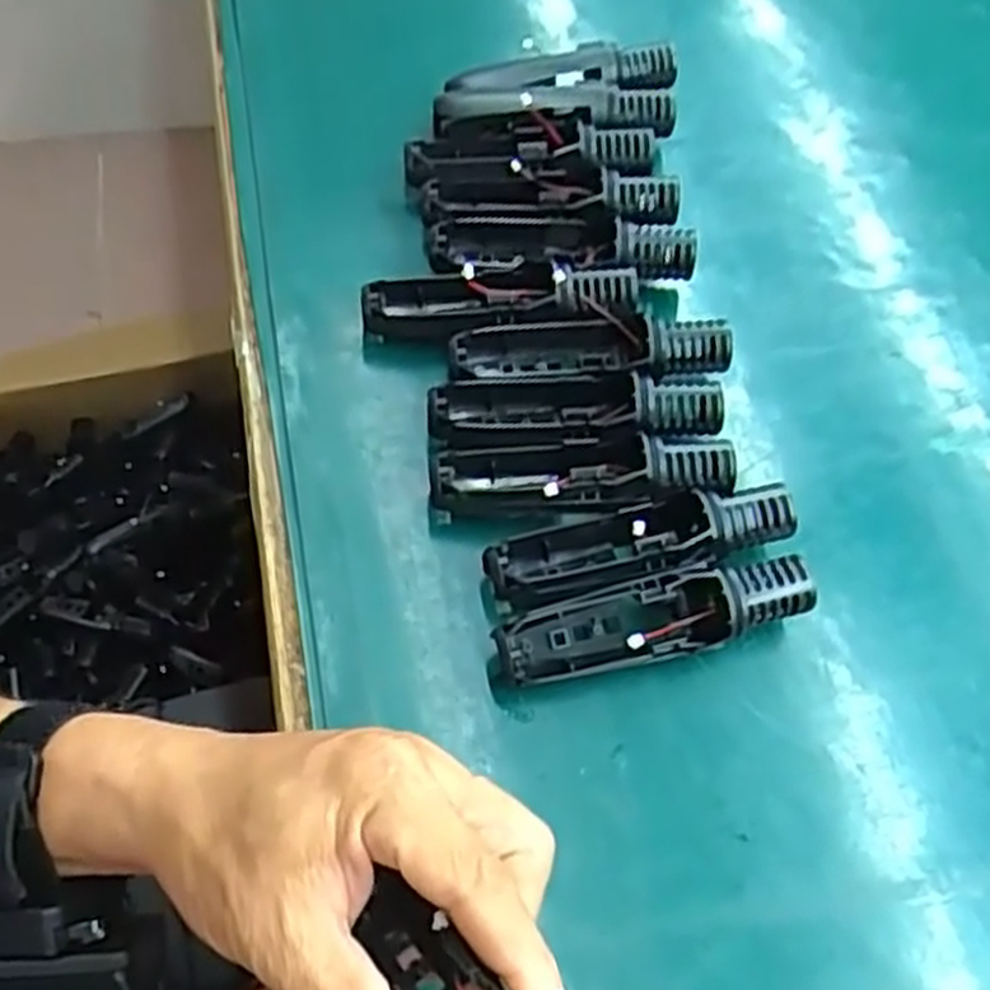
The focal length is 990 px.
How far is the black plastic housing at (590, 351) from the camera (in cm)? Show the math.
Edge pixels: (449, 351), (733, 343)
True span ≈ 12.5 cm
Apparent span = sqrt((733 - 449)^2 + (351 - 343)^2) = 284 px
Distance from the camera = focal length * true span / apparent span = 990 * 12.5 / 284 = 43.6 cm
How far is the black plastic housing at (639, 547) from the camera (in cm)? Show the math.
Edge pixels: (486, 580), (792, 504)
True span ≈ 12.5 cm
Apparent span = sqrt((792 - 486)^2 + (580 - 504)^2) = 315 px
Distance from the camera = focal length * true span / apparent span = 990 * 12.5 / 315 = 39.3 cm
